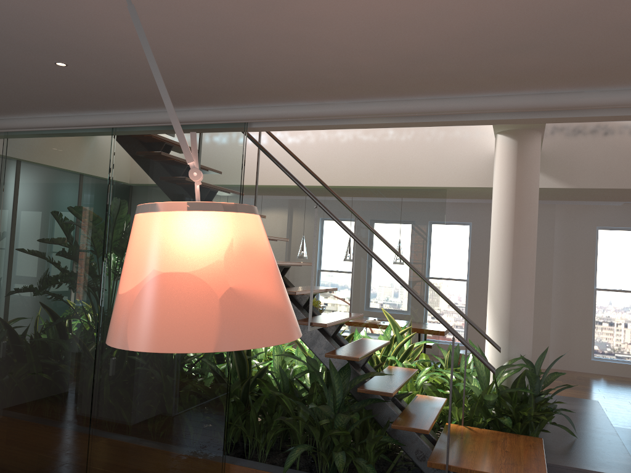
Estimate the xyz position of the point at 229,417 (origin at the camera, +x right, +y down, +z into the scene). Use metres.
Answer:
(-0.52, 1.10, 3.33)

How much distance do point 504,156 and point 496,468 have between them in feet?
7.21

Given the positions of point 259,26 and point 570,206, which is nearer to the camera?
point 259,26

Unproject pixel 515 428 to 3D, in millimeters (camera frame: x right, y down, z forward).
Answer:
(1269, 1222, 3467)

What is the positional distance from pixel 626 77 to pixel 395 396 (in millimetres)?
2132

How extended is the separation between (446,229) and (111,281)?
7317 mm

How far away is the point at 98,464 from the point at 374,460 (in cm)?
166

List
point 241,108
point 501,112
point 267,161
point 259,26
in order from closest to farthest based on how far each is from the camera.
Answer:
point 259,26
point 501,112
point 241,108
point 267,161

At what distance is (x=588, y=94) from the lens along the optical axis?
2.35 meters

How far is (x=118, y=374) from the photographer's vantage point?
3.26 metres

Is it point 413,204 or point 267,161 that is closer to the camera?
point 413,204

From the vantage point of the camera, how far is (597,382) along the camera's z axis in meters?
7.97

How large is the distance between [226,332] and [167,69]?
1.89 m

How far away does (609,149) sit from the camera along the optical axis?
4491 millimetres

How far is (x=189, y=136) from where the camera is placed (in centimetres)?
318

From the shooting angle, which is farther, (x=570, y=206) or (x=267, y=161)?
(x=570, y=206)

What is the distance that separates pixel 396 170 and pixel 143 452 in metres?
3.22

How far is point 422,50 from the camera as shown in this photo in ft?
6.68

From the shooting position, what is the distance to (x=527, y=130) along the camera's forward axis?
13.0ft

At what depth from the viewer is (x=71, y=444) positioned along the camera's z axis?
3.35 metres

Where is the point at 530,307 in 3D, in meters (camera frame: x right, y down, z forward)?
(1.55, 0.51, 3.94)

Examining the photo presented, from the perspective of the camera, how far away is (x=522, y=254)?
12.9 feet

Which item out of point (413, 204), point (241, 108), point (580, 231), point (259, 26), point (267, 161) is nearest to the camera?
point (259, 26)
